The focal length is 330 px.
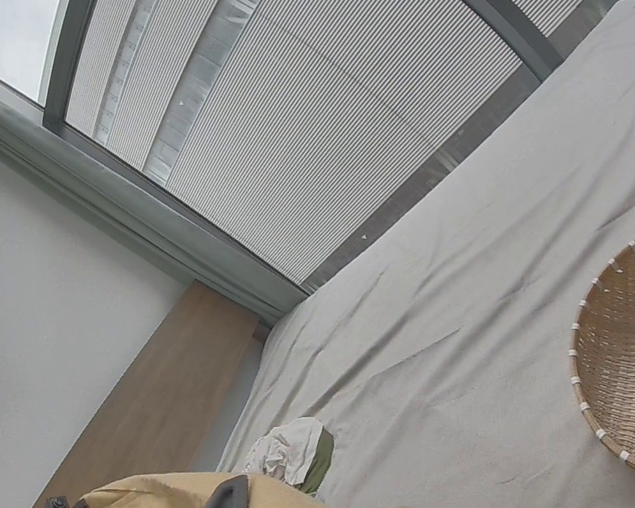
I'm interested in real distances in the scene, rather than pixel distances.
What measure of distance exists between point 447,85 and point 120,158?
1484 mm

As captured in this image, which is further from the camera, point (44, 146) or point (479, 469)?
point (44, 146)

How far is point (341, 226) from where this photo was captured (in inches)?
57.53

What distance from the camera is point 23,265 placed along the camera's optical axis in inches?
43.26

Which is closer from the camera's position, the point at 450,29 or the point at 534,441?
the point at 534,441

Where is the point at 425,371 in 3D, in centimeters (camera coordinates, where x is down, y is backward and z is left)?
(21.4, -59.8, -21.1)

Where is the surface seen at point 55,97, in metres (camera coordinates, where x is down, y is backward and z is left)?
(-0.849, -1.285, 1.252)

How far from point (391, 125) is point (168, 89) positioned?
92.1 cm

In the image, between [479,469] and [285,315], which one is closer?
[479,469]

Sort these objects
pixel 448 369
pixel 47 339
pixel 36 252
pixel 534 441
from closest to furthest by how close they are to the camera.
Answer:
pixel 534 441
pixel 448 369
pixel 47 339
pixel 36 252

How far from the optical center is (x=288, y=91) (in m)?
1.24

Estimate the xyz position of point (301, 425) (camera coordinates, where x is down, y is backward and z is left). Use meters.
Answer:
(0.409, -0.733, 0.028)

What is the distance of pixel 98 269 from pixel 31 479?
0.97 m

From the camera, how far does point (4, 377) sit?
780 millimetres

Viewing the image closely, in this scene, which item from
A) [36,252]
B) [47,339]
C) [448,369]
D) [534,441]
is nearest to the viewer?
[534,441]

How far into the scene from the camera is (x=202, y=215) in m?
1.56

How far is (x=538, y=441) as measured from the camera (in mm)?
338

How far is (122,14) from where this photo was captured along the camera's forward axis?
44.06 inches

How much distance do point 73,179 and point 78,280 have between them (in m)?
0.51

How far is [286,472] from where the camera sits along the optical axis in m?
0.65

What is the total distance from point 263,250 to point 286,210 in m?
0.24

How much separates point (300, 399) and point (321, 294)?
563 millimetres

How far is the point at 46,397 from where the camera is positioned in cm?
84.0
